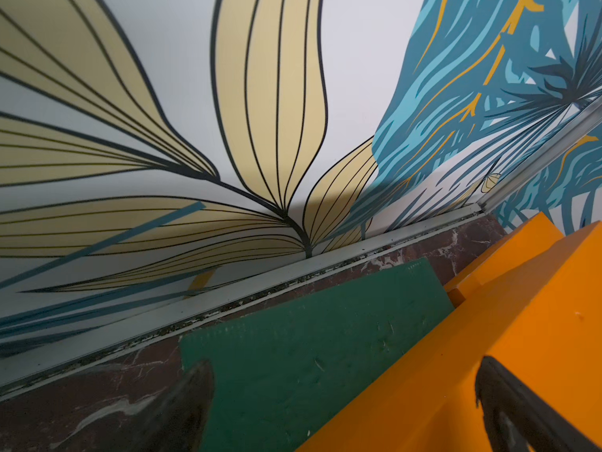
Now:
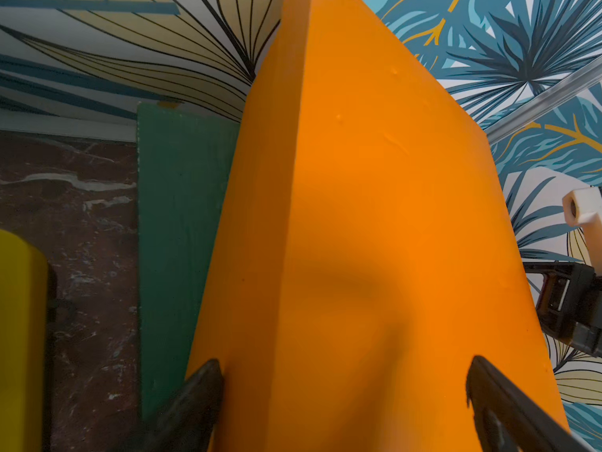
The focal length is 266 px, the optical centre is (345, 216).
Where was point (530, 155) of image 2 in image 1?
[594, 172]
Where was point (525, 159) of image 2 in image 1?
[590, 178]
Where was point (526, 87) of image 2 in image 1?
[571, 106]
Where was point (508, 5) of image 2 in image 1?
[549, 52]
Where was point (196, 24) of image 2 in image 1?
[223, 207]
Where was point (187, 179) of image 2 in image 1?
[251, 421]
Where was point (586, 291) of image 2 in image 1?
out of view
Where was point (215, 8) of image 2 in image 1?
[240, 187]
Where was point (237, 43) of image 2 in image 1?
[267, 202]
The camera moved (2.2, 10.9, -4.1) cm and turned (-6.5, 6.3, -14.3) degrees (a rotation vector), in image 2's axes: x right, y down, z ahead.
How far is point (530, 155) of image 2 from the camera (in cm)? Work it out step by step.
In image 1: (594, 172)
Lens distortion: small
Corrected for the turn = (594, 172) rotated by (6.5, -6.3, 14.3) degrees = (553, 201)
Disparity in y = 201 - 155 = 46 px
Pixels from centre = 201 - 216 = -15 px
Depth = (focal length · move down - pixels from centre · move ahead) / disparity = (266 · 10.9 - (-15) · (-4.1)) / 46 = (2899.4 - 61.5) / 46 = 2837.9 / 46 = 61.7 cm
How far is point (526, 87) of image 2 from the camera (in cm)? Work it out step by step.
In image 1: (571, 106)
Lens distortion: small, but non-square pixels can throw off triangulation
Estimated depth ≈ 54.5 cm
